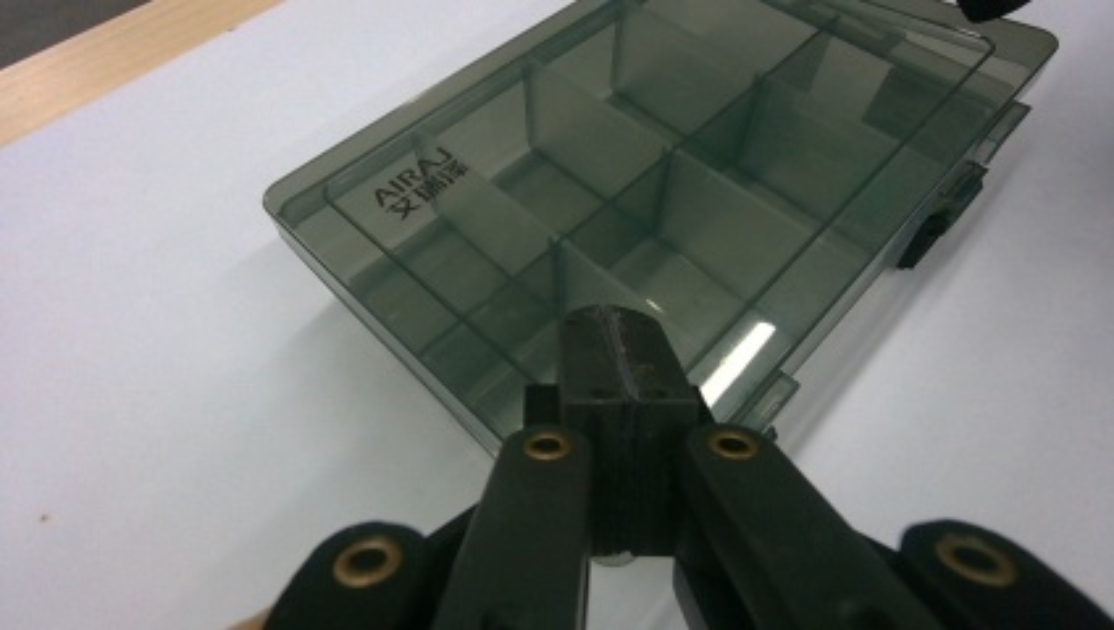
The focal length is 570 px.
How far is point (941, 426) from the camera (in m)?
0.169
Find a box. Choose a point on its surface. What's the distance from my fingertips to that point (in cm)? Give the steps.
Where the fingertips would meet: at (604, 352), depth ~ 11.4 cm
Box: at (631, 171), depth ~ 19.3 cm
Forward = object depth - fingertip depth = 19.3 - 11.4 = 7.9 cm
Right of the fingertips ~ 1.6 cm
Down from the fingertips ~ -5.6 cm
Straight-line distance = sqrt(forward**2 + right**2 + down**2) = sqrt(7.9**2 + 1.6**2 + (-5.6)**2) = 9.8 cm
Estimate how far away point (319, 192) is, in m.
0.169
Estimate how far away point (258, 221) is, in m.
0.213
